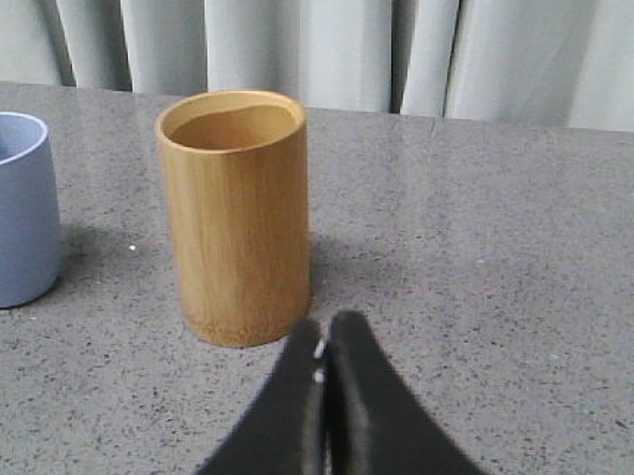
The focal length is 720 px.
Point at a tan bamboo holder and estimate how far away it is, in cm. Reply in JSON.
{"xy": [255, 244], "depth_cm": 38.3}
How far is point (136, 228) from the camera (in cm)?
53.0
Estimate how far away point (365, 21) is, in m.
0.67
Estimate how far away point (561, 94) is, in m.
0.70
